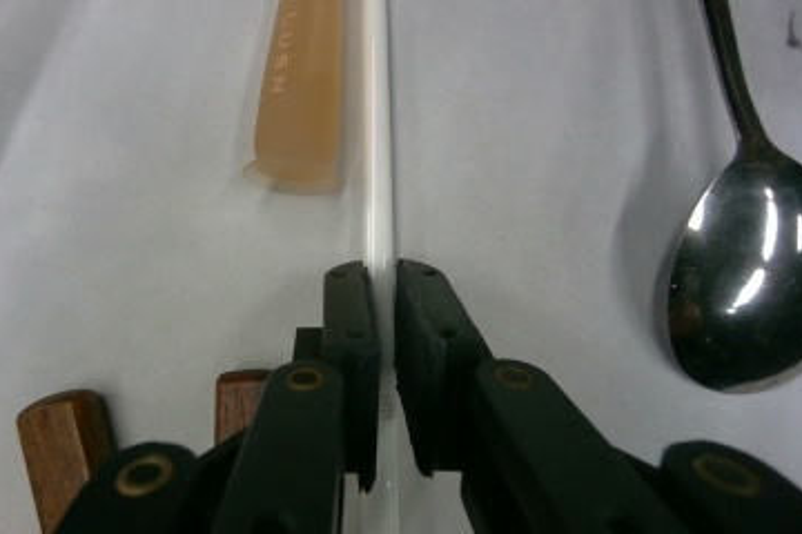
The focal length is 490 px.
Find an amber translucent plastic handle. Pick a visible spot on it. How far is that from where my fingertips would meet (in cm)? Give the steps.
Where the fingertips would meet: at (381, 299), depth: about 11.4 cm
Amber translucent plastic handle: at (301, 101), depth: about 10.5 cm
Ahead = object depth - fingertip depth = 10.5 - 11.4 = -0.9 cm
Right of the fingertips: about -1.8 cm
Down from the fingertips: about -4.4 cm
Straight-line distance = sqrt(ahead^2 + right^2 + down^2) = sqrt((-0.9)^2 + (-1.8)^2 + (-4.4)^2) = 4.8 cm
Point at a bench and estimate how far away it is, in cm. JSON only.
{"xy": [92, 223], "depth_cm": 11.7}
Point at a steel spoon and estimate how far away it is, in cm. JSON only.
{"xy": [749, 279], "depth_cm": 9.7}
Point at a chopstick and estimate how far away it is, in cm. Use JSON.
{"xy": [379, 167], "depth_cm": 11.4}
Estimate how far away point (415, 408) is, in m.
0.076
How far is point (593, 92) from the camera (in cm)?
11.7
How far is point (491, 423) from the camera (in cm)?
5.9
